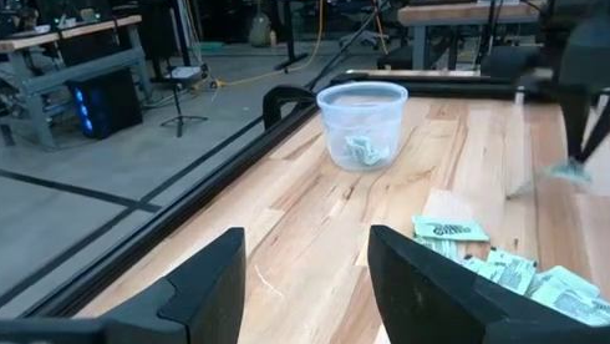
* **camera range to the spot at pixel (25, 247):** 5.9 feet
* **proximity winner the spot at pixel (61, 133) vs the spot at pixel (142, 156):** the spot at pixel (142, 156)
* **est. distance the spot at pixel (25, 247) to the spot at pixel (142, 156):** 3.3 feet
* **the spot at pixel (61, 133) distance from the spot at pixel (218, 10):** 8.8 feet
